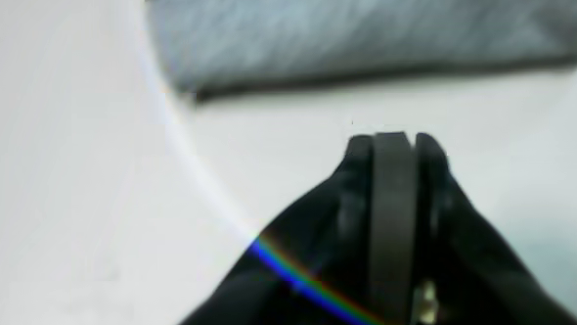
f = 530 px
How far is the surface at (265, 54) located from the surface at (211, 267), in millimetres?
Best guess: 88 mm.
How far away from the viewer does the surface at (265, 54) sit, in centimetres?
22.7 cm, roughly.
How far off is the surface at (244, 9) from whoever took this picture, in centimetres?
Close to 23.0 cm.
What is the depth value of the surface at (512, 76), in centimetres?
22.4 cm.
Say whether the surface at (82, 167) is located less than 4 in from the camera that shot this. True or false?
false
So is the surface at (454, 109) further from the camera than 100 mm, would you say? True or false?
true
